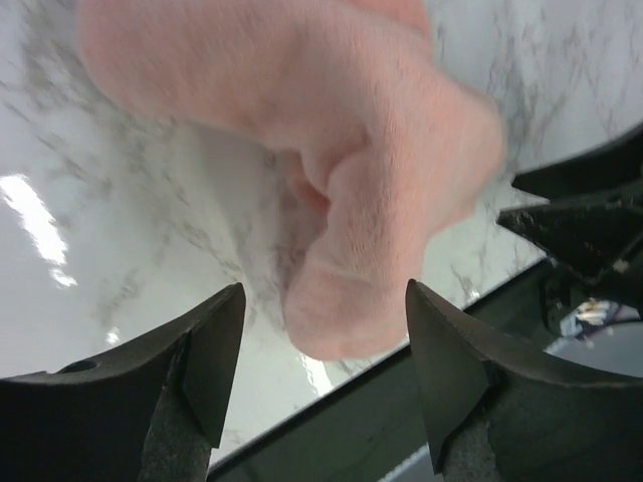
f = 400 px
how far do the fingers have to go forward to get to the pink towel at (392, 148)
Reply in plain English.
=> About 0.052 m, forward only.
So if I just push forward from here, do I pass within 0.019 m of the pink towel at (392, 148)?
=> no
